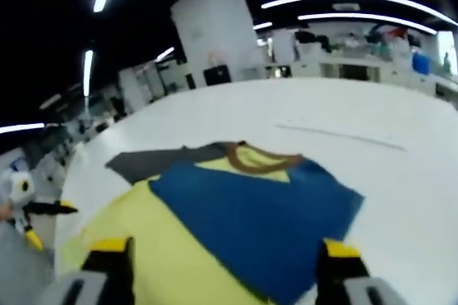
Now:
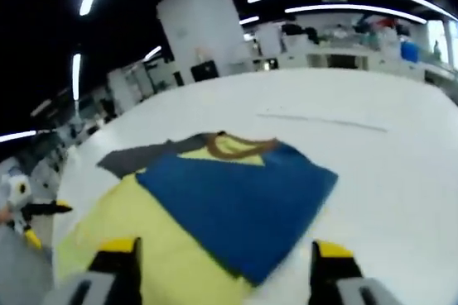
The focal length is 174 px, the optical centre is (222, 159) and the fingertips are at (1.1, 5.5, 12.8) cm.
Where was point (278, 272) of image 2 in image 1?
[305, 300]
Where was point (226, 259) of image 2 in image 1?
[247, 278]
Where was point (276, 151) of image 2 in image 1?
[300, 167]
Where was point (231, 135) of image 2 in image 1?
[253, 146]
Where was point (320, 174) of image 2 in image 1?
[347, 195]
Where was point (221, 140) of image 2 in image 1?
[242, 151]
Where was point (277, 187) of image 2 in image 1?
[305, 206]
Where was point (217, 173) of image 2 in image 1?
[237, 186]
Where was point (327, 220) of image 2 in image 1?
[354, 242]
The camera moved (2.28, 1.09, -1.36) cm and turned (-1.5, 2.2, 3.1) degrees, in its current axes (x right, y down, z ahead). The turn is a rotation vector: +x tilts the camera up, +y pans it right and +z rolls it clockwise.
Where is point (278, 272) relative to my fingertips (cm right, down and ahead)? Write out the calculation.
Match in image 1: (305, 300)
Lens distortion: too large to triangulate
Depth by eye ≈ 12.0 cm
Right of the camera ≈ 4.7 cm
Down from the camera ≈ 9.6 cm
From the fingertips = (right, down, depth) - fingertips = (4.7, 9.6, 12.0) - (1.1, 5.5, 12.8) = (3.6, 4.1, -0.8) cm
Would closing now pinch that exact spot? no
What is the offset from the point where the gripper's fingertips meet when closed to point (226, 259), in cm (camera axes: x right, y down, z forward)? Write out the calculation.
Match in image 1: (247, 278)
Lens distortion: too large to triangulate
Depth by eye ≈ 14.0 cm
Right of the camera ≈ 0.3 cm
Down from the camera ≈ 9.1 cm
From the fingertips = (right, down, depth) - fingertips = (0.3, 9.1, 14.0) - (1.1, 5.5, 12.8) = (-0.8, 3.6, 1.2) cm
Would closing now pinch that exact spot? no
